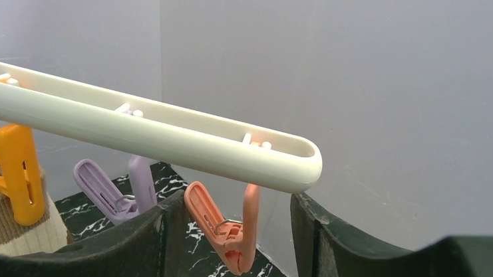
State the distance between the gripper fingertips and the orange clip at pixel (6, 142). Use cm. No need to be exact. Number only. 11
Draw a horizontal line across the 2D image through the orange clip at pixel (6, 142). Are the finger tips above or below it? below
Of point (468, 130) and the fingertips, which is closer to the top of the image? point (468, 130)
